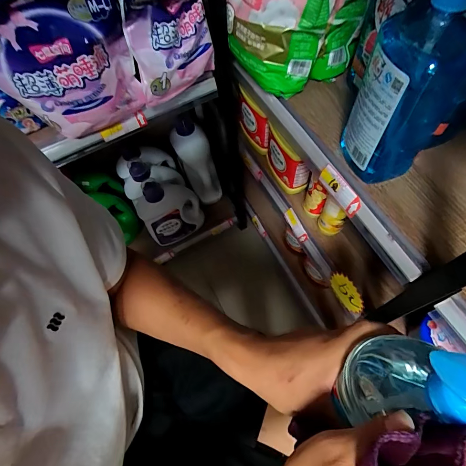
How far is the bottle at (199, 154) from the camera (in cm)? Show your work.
Opposite edges: (178, 117), (216, 202)
Real size ≈ 32.8 cm
Size in pixels = √((216 − 178)² + (202 − 117)²) = 93 px
Focal length ≈ 300 px
Depth = focal length × real size ÷ size in pixels = 300 × 32.8 ÷ 93 = 105.8 cm
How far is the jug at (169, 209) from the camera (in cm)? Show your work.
Opposite edges: (137, 213), (204, 214)
Real size ≈ 22.9 cm
Size in pixels = √((204 − 137)² + (214 − 213)²) = 67 px
Depth = focal length × real size ÷ size in pixels = 300 × 22.9 ÷ 67 = 102.5 cm
